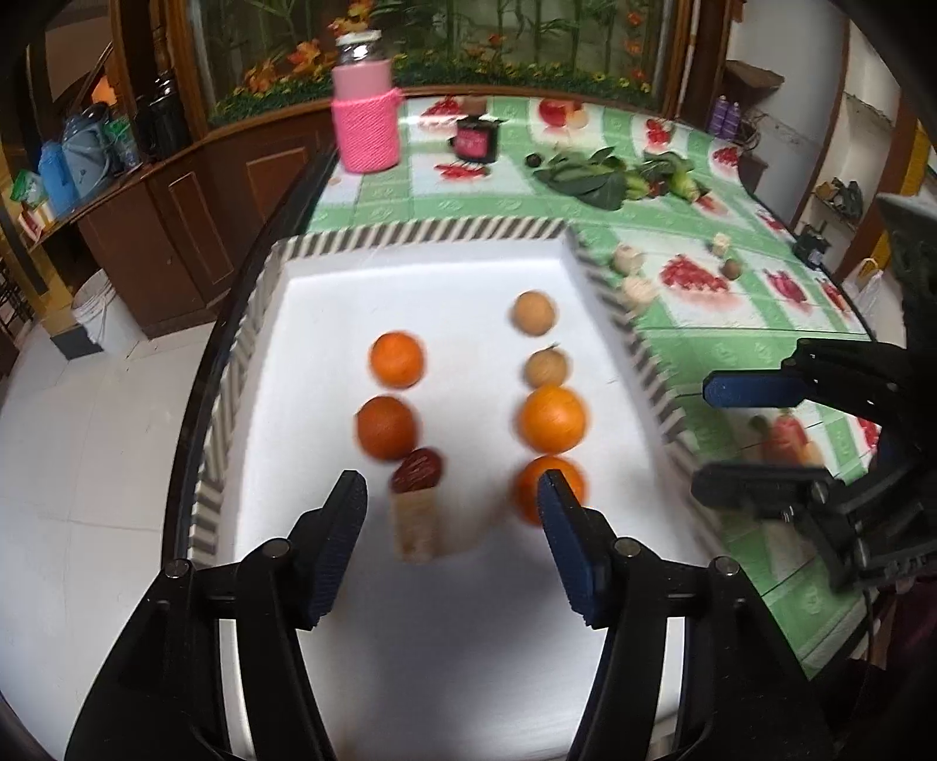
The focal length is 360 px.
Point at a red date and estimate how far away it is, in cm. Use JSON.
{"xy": [417, 470], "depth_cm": 15.7}
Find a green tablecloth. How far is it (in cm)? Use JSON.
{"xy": [691, 346], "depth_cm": 22.7}
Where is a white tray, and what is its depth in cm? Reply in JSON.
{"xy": [305, 328], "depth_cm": 22.7}
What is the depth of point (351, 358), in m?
0.212
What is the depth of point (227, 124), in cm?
83.1
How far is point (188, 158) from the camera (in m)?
0.809
